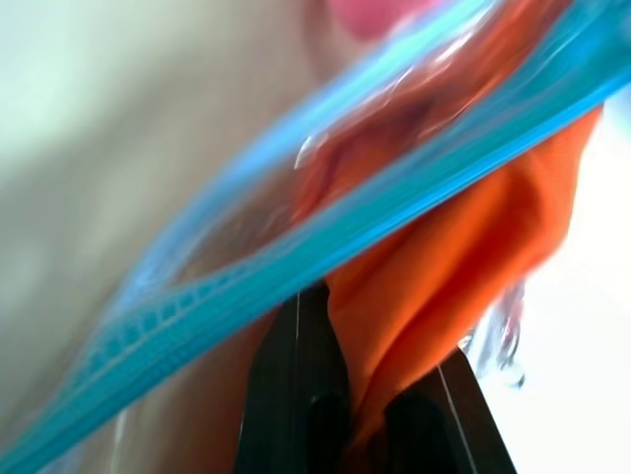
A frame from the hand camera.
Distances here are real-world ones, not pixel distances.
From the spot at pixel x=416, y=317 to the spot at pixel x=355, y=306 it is 1.0 centimetres.
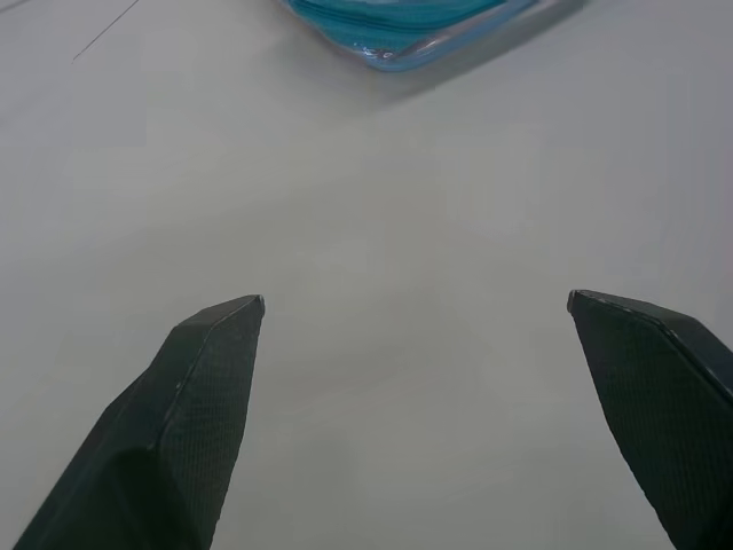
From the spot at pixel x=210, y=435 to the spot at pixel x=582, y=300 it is 7.8 centimetres.
